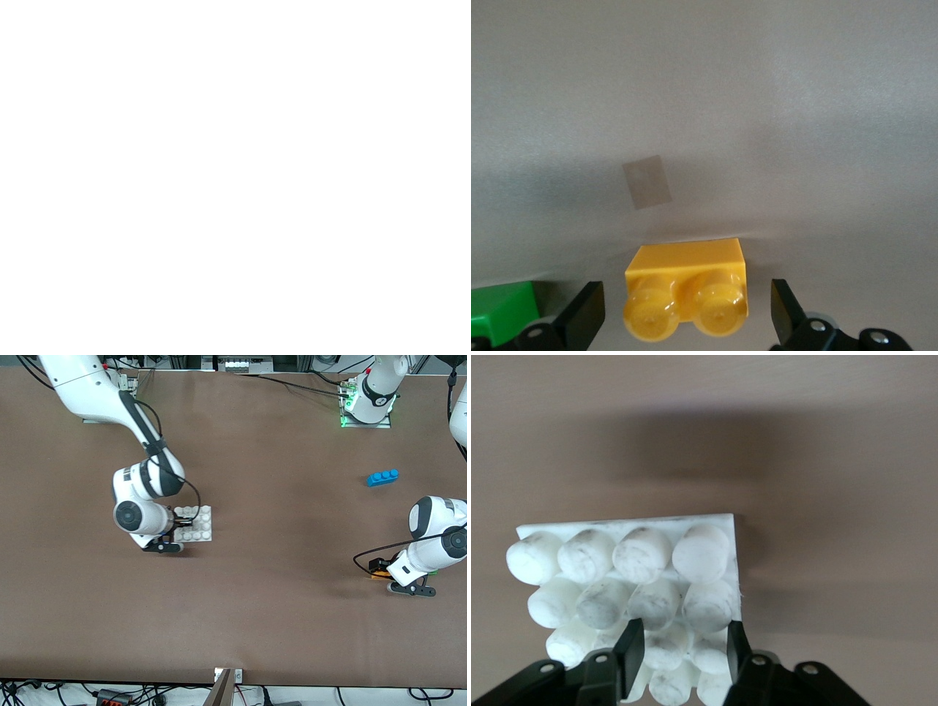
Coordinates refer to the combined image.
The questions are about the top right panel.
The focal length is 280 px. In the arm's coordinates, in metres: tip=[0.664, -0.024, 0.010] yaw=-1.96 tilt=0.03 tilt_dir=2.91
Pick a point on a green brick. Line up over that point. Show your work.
Green brick: at (502, 314)
Spot straight below the gripper: (688, 286)
Gap right in the picture: about -0.102 m
Gap up in the picture: about -0.009 m
Picture right, in the arm's axes = (cos(yaw), sin(yaw)) = (cos(-1.96), sin(-1.96)) = (-0.379, -0.925)
Picture up, in the arm's axes = (-sin(yaw), cos(yaw)) = (0.925, -0.379)
Move = gap right * picture right + gap up * picture up = -0.102 * (-0.379, -0.925) + (-0.009) * (0.925, -0.379) = (0.030, 0.098) m
New position = tip + move = (0.664, -0.024) + (0.030, 0.098) = (0.694, 0.074) m
Length of the move = sqrt(0.030^2 + 0.098^2) = 0.102 m
Lined up before moving (within 0.02 m)? 0.102 >= 0.02, so no
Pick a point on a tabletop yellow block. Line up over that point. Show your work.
Tabletop yellow block: at (688, 287)
Spot straight below the gripper: (688, 286)
Gap right in the picture: about 0.000 m
Gap up in the picture: about 0.010 m
Picture right, in the arm's axes = (cos(yaw), sin(yaw)) = (cos(-1.96), sin(-1.96)) = (-0.379, -0.925)
Picture up, in the arm's axes = (-sin(yaw), cos(yaw)) = (0.925, -0.379)
Move = gap right * picture right + gap up * picture up = 0.000 * (-0.379, -0.925) + 0.010 * (0.925, -0.379) = (0.009, -0.004) m
New position = tip + move = (0.664, -0.024) + (0.009, -0.004) = (0.673, -0.028) m
Length of the move = sqrt(0.009^2 + (-0.004)^2) = 0.010 m
Lined up before moving (within 0.02 m)? 0.010 < 0.02, so yes
